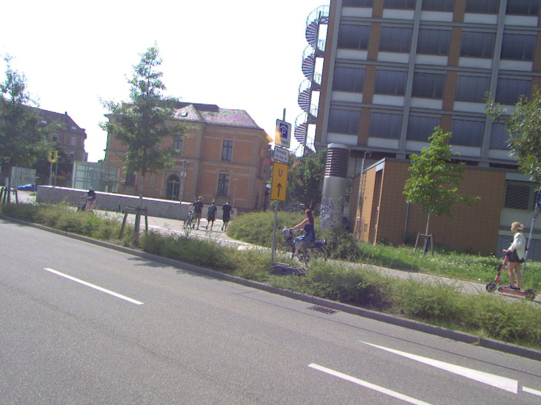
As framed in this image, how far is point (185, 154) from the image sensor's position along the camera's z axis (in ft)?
158

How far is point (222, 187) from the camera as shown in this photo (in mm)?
53372

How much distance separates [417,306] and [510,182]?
674 inches

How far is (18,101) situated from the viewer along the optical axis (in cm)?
1997

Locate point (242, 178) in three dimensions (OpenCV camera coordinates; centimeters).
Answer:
(-334, -279, 4747)

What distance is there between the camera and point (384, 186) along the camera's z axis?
21.3 meters

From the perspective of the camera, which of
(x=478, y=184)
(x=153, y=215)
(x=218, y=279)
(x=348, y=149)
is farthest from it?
(x=153, y=215)

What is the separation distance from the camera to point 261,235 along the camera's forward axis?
16.4 meters

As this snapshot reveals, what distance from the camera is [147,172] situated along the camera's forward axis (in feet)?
42.5

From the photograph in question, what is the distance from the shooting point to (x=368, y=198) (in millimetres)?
25638

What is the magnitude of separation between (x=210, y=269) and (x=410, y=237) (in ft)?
48.0

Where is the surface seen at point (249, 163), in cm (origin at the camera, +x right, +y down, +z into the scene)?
(-253, -456, 4736)

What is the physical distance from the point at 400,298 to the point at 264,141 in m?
44.3

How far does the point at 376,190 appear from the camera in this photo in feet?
78.0

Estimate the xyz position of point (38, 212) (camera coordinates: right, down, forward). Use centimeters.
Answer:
(-950, 41, 1636)

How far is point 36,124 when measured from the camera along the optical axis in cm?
2012

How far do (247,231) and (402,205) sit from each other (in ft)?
30.0

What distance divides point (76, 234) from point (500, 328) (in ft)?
42.2

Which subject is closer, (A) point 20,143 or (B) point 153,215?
(A) point 20,143

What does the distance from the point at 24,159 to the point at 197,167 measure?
95.0 feet

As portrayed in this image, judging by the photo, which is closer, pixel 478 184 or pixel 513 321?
pixel 513 321

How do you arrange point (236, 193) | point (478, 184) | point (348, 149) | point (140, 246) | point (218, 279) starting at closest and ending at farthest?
1. point (218, 279)
2. point (140, 246)
3. point (348, 149)
4. point (478, 184)
5. point (236, 193)

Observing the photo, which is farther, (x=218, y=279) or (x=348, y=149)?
(x=348, y=149)
